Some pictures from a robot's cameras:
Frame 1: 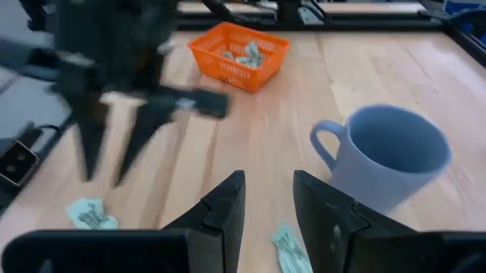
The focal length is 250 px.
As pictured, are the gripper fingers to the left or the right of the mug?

left

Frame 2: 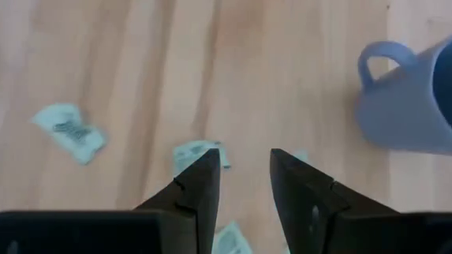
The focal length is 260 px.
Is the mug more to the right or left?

right

